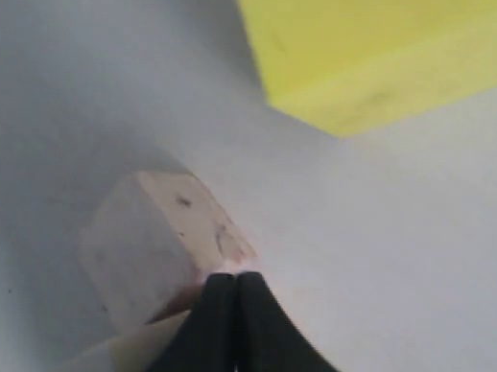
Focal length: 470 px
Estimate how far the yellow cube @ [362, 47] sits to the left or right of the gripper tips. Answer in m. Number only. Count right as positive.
0.025
